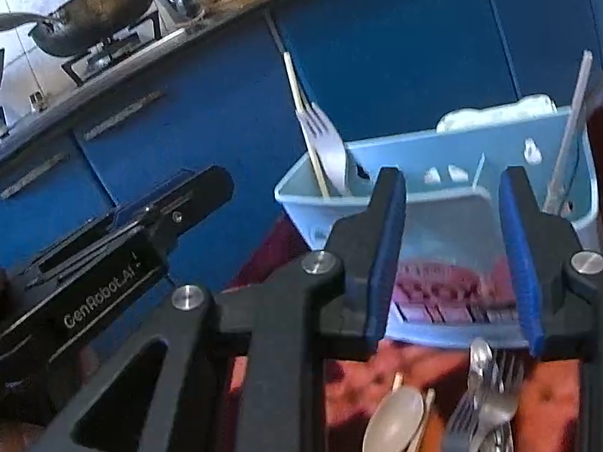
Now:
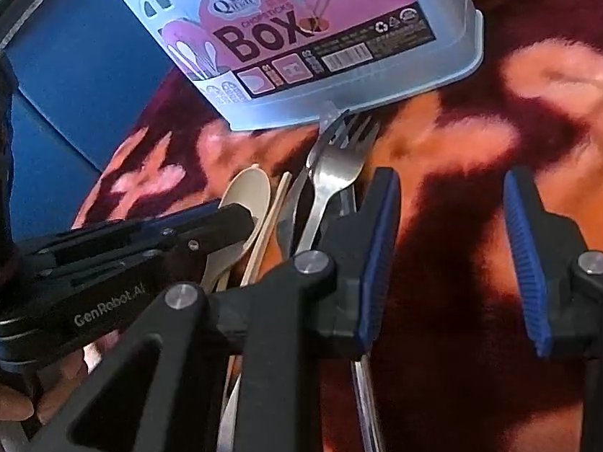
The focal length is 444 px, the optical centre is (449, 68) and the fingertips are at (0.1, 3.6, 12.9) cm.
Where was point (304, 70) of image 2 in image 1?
[467, 316]
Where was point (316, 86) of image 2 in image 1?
[472, 326]
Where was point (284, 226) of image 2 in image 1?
out of view
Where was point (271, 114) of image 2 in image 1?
[418, 333]
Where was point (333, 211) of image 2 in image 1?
[491, 440]
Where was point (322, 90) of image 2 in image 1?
[476, 330]
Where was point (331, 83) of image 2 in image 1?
[487, 327]
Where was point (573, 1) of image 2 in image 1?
out of view
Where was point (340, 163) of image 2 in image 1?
[500, 404]
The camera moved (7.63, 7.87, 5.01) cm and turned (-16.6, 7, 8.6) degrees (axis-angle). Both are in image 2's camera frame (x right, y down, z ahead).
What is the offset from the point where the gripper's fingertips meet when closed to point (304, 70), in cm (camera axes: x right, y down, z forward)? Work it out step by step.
Same point in image 1: (467, 316)
Lens distortion: too large to triangulate
Depth ≈ 23.6 cm
Right of the camera ≈ -8.0 cm
Down from the camera ≈ 0.1 cm
From the fingertips = (right, down, depth) - fingertips = (-8.0, 0.1, 23.6) - (0.1, 3.6, 12.9) = (-8.1, -3.5, 10.7) cm
Between the fingers? no
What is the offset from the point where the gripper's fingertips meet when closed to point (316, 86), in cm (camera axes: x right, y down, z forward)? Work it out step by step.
Same point in image 1: (472, 326)
Lens distortion: too large to triangulate
Depth ≈ 24.3 cm
Right of the camera ≈ -7.5 cm
Down from the camera ≈ 1.0 cm
From the fingertips = (right, down, depth) - fingertips = (-7.5, 1.0, 24.3) - (0.1, 3.6, 12.9) = (-7.6, -2.6, 11.4) cm
Between the fingers? no
